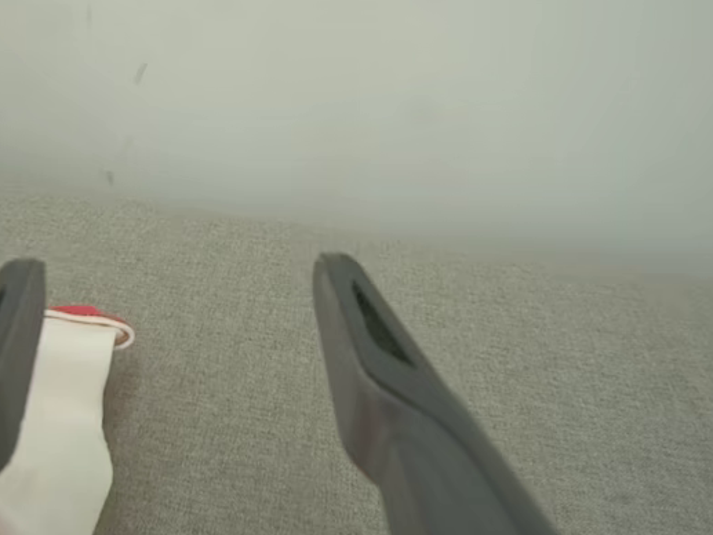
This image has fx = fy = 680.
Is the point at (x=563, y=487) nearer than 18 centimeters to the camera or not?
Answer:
No
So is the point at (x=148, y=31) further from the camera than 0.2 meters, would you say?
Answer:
Yes
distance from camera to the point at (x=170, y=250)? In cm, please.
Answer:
The point at (x=170, y=250) appears at a camera distance of 30.7 centimeters.
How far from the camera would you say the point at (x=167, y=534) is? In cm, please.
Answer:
The estimated depth of the point at (x=167, y=534) from the camera is 20.5 centimeters.
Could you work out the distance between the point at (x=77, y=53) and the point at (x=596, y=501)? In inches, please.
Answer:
The actual distance between the point at (x=77, y=53) and the point at (x=596, y=501) is close to 13.8 inches.
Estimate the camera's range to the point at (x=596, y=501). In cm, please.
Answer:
Along the camera's viewing axis, the point at (x=596, y=501) is 25.5 centimeters out.
